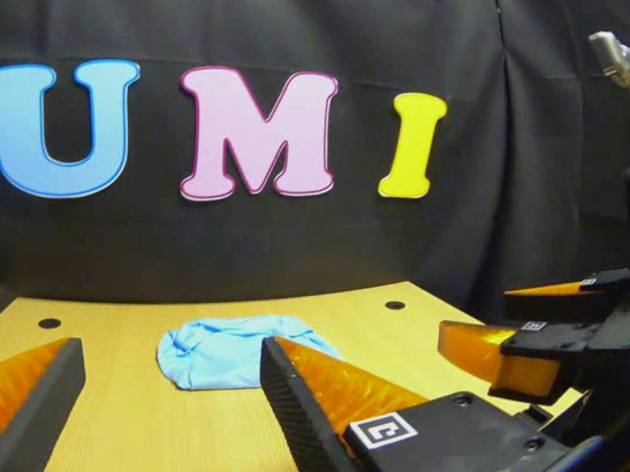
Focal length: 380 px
Tell me if the point at x=17, y=164 is beyond 390 mm from the camera.
A. No
B. Yes
-> B. Yes
Hey, which is nearer the camera, the point at x=33, y=282 or the point at x=305, y=374?
A. the point at x=33, y=282
B. the point at x=305, y=374
-> B. the point at x=305, y=374
How much further from the camera does the point at x=456, y=29 appear to be than the point at x=76, y=324?
A. 110 mm
B. 50 mm
C. 533 mm
D. 243 mm
-> D. 243 mm
How far away does the point at x=113, y=244 sit from the point where this was shot?
A. 1423 mm
B. 719 mm
-> B. 719 mm
depth from camera for the point at x=114, y=366
A. 562 mm
B. 1294 mm
C. 853 mm
-> A. 562 mm
Q: distance between the point at x=114, y=366 and the point at x=113, y=244?
A. 157 mm
B. 1223 mm
C. 312 mm
D. 617 mm
-> C. 312 mm
What's the 3D distance the point at x=17, y=164 to the point at x=456, y=29?
A. 777 mm
B. 1242 mm
C. 304 mm
D. 486 mm
-> B. 1242 mm
